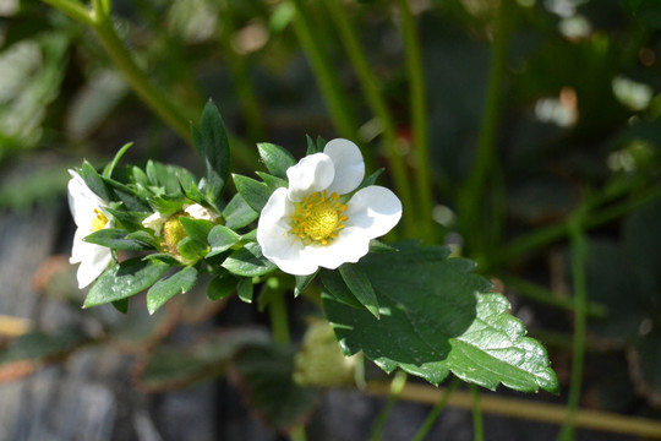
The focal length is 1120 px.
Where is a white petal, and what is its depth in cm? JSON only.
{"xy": [282, 237], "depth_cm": 19.6}
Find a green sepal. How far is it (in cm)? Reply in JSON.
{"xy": [213, 151], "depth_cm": 21.0}
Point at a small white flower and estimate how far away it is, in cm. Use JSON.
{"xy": [322, 212], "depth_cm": 20.5}
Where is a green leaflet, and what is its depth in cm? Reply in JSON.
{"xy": [438, 322], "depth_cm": 21.6}
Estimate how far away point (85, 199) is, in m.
0.211
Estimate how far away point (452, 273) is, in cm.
22.0
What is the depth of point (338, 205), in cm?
20.8
